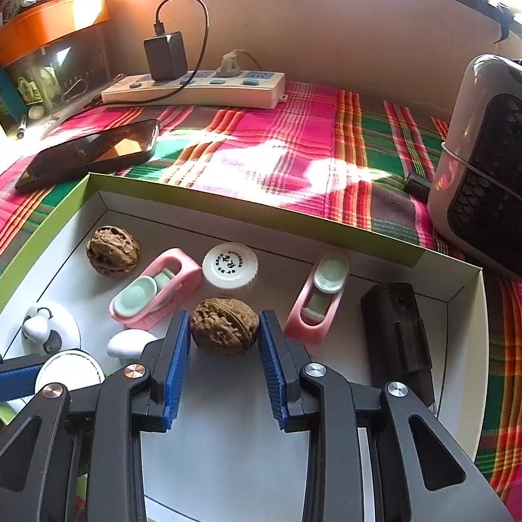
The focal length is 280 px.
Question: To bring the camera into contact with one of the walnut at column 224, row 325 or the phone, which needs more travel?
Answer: the phone

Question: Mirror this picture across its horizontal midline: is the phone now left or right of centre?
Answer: left

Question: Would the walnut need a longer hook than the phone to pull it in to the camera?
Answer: no

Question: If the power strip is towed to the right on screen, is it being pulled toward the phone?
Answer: no

